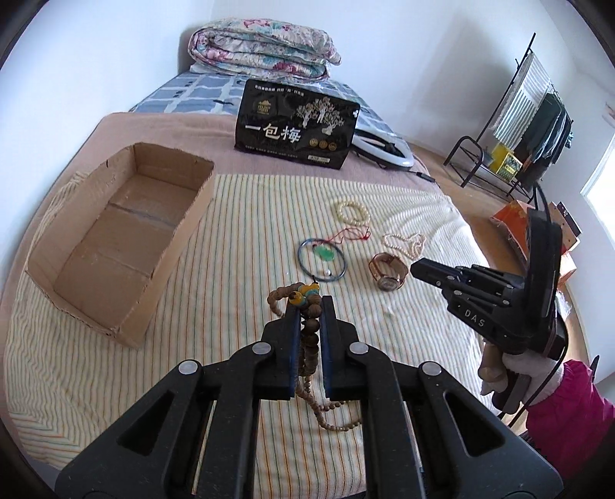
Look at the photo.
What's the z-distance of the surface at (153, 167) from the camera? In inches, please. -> 12.2 in.
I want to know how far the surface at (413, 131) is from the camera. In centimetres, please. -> 180.2 cm.
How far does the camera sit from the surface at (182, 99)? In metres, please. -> 0.602 m.
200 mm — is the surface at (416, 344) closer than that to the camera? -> No.
